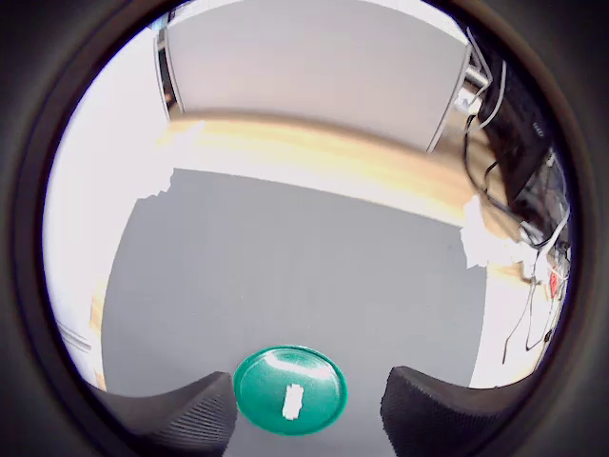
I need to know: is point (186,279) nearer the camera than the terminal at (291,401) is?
No
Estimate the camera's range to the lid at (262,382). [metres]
0.167 metres or so.
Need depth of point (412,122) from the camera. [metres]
Estimated at 0.241 metres.
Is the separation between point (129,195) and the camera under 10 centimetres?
No
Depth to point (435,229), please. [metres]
Estimated at 0.231 metres.
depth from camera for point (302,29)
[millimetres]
It's about 159 millimetres away.
